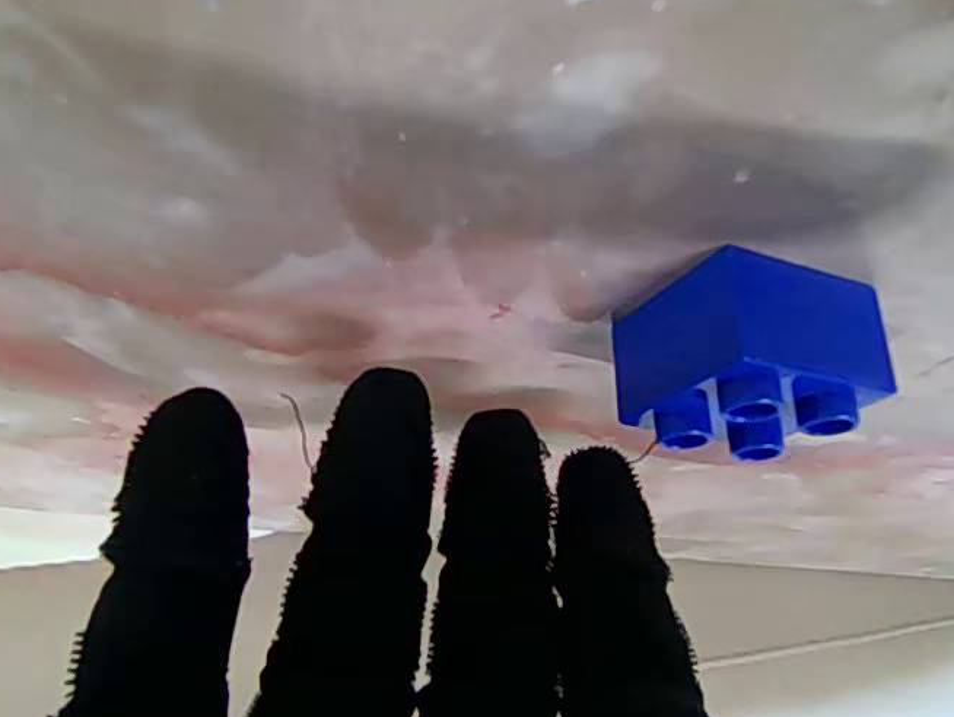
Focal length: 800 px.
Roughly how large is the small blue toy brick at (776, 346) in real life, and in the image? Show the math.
Actual size ≈ 4.5 cm
Endpoints: (616, 379), (882, 326)
Size in the image = √((882 − 616)² + (379 − 326)²) = 271 px
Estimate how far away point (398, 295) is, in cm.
14.6
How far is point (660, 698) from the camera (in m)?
0.10
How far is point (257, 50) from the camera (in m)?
0.09
